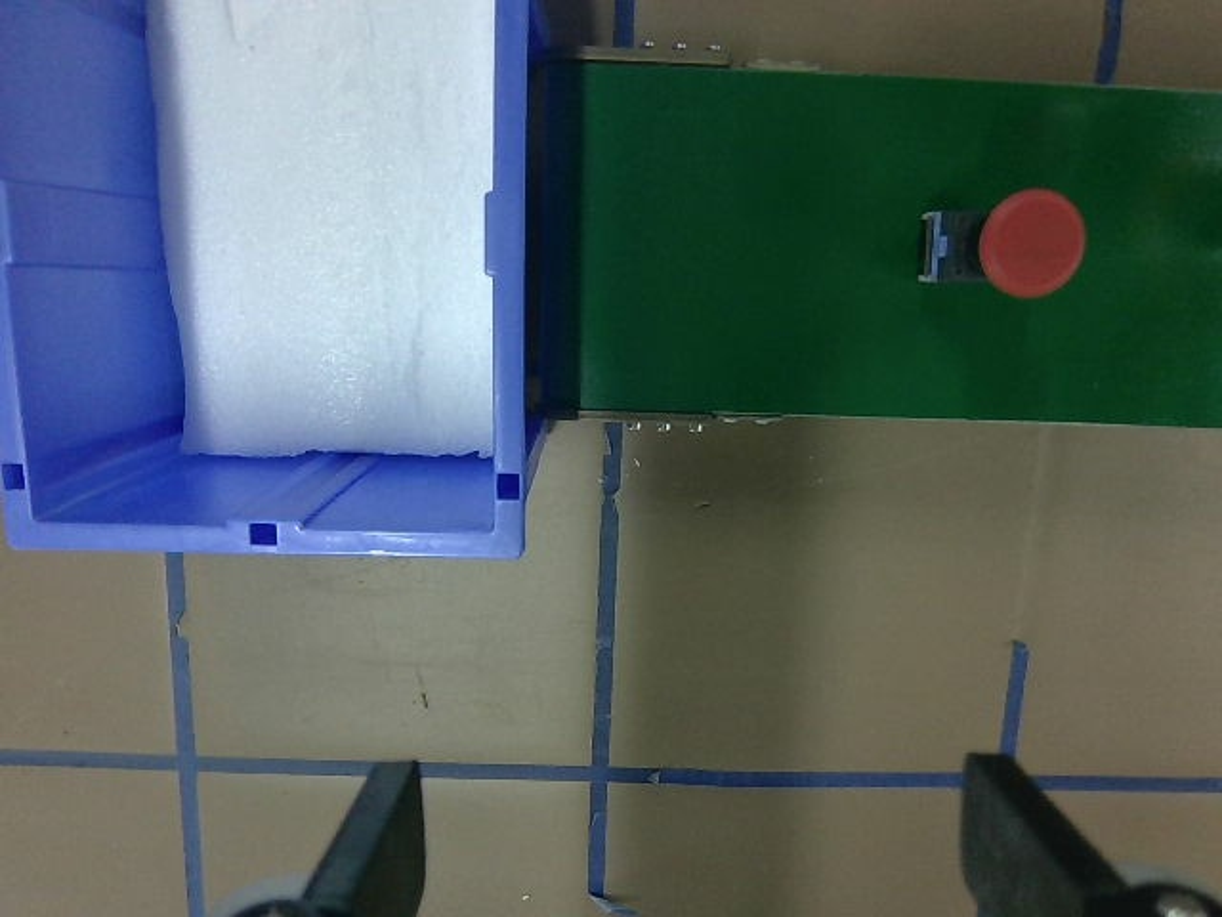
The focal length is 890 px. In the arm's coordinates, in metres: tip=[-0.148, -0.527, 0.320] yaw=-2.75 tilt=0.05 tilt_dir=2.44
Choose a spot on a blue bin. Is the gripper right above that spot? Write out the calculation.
Blue bin: at (100, 476)
Where the gripper would land: (628, 470)
Offset right in the image ≈ -0.232 m
Offset up in the image ≈ 0.021 m
Image right, in the arm's axes = (cos(yaw), sin(yaw)) = (cos(-2.75), sin(-2.75)) = (-0.924, -0.382)
Image up, in the arm's axes = (-sin(yaw), cos(yaw)) = (0.382, -0.924)
Move = offset right × image right + offset up × image up = -0.232 × (-0.924, -0.382) + 0.021 × (0.382, -0.924) = (0.222, 0.069) m
Goal = tip + move = (-0.148, -0.527) + (0.222, 0.069) = (0.074, -0.458) m
Distance to move = √(0.222² + 0.069²) = 0.232 m
Lined up (within 0.02 m)? 0.232 ≥ 0.02, so no
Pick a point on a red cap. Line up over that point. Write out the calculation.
Red cap: at (1033, 237)
Where the gripper would land: (628, 470)
Offset right in the image ≈ 0.150 m
Offset up in the image ≈ 0.108 m
Image right, in the arm's axes = (cos(yaw), sin(yaw)) = (cos(-2.75), sin(-2.75)) = (-0.924, -0.382)
Image up, in the arm's axes = (-sin(yaw), cos(yaw)) = (0.382, -0.924)
Move = offset right × image right + offset up × image up = 0.150 × (-0.924, -0.382) + 0.108 × (0.382, -0.924) = (-0.097, -0.157) m
Goal = tip + move = (-0.148, -0.527) + (-0.097, -0.157) = (-0.245, -0.684) m
Distance to move = √((-0.097)² + (-0.157)²) = 0.185 m
Lined up before moving (within 0.02 m)? 0.185 ≥ 0.02, so no
